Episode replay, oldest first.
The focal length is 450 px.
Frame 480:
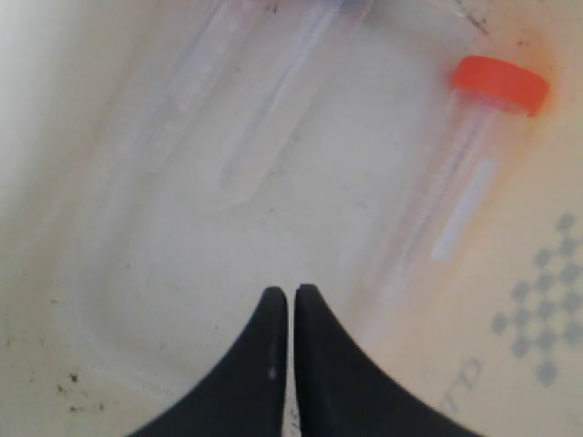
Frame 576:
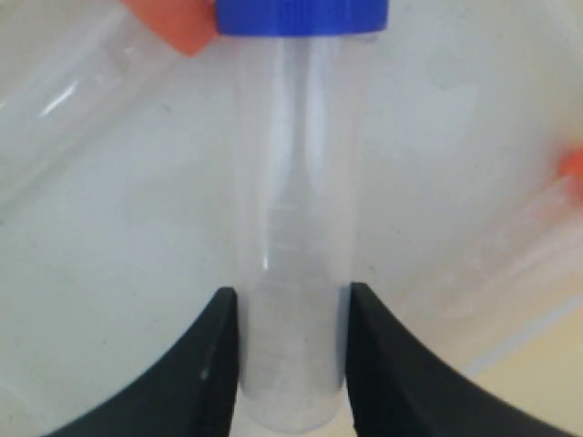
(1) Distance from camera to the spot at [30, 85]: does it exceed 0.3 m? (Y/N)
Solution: N.
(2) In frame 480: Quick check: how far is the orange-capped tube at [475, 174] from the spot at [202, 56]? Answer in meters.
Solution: Approximately 0.129 m.
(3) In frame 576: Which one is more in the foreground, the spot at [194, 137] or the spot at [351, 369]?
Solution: The spot at [351, 369].
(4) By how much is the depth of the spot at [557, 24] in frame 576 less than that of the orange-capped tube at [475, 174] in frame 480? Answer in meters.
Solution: 0.080 m.
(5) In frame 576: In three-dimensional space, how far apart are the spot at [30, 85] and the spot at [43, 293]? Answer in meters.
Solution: Approximately 0.065 m.
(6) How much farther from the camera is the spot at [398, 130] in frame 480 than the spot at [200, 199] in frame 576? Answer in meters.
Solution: 0.062 m.
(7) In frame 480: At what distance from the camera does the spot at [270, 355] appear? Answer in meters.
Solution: Approximately 0.083 m.
